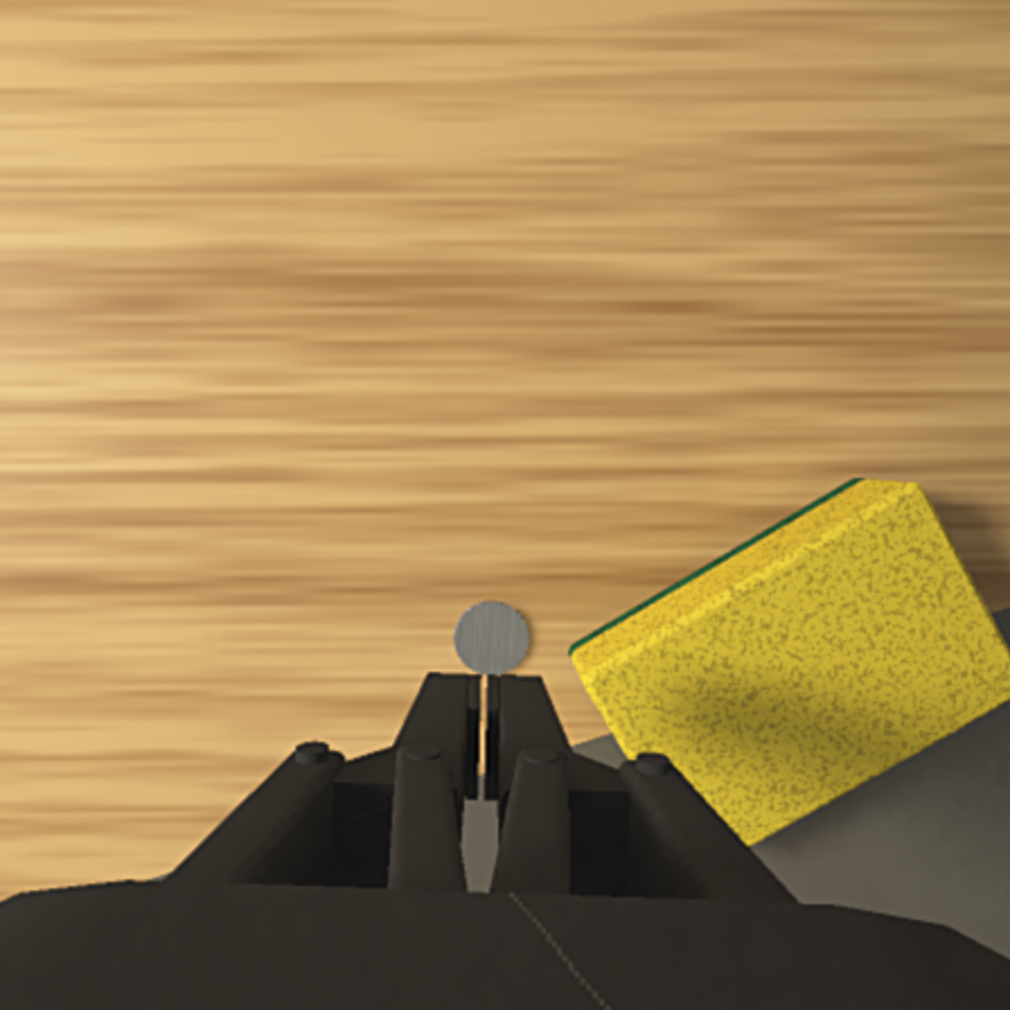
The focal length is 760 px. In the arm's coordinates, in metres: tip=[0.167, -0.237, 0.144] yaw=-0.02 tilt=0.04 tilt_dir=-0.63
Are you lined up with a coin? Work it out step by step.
Coin: at (490, 636)
Spot straight below the gripper: (476, 621)
Gap right in the picture ≈ 0.004 m
Gap up in the picture ≈ -0.005 m
Picture right, in the arm's axes = (cos(yaw), sin(yaw)) = (cos(-0.02), sin(-0.02)) = (1.000, -0.020)
Picture up, in the arm's axes = (-sin(yaw), cos(yaw)) = (0.020, 1.000)
Move = gap right * picture right + gap up * picture up = 0.004 * (1.000, -0.020) + (-0.005) * (0.020, 1.000) = (0.004, -0.005) m
New position = tip + move = (0.167, -0.237) + (0.004, -0.005) = (0.171, -0.242) m
Distance to move = sqrt(0.004^2 + (-0.005)^2) = 0.006 m
Lined up (within 0.02 m)? 0.006 < 0.02, so yes
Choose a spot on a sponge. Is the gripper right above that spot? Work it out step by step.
Sponge: at (803, 657)
Spot straight below the gripper: (476, 621)
Gap right in the picture ≈ 0.089 m
Gap up in the picture ≈ 0.000 m
Picture right, in the arm's axes = (cos(yaw), sin(yaw)) = (cos(-0.02), sin(-0.02)) = (1.000, -0.020)
Picture up, in the arm's axes = (-sin(yaw), cos(yaw)) = (0.020, 1.000)
Move = gap right * picture right + gap up * picture up = 0.089 * (1.000, -0.020) + 0.000 * (0.020, 1.000) = (0.089, -0.002) m
New position = tip + move = (0.167, -0.237) + (0.089, -0.002) = (0.256, -0.239) m
Distance to move = sqrt(0.089^2 + (-0.002)^2) = 0.089 m
Lined up (within 0.02 m)? 0.089 >= 0.02, so no
